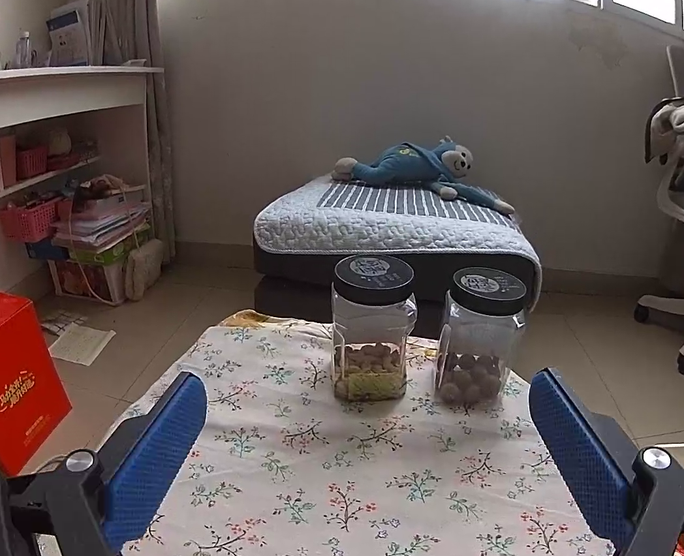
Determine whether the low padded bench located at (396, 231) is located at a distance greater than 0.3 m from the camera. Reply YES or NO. YES
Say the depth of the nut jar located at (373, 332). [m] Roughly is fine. Approximately 0.45 m.
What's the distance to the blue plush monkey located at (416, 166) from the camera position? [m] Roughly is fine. It's roughly 1.00 m from the lens.
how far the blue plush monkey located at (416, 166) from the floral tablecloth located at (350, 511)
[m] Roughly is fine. Somewhere around 0.85 m.
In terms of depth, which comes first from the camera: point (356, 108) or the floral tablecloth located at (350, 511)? The floral tablecloth located at (350, 511) is in front.
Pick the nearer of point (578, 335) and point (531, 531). Point (531, 531) is closest.
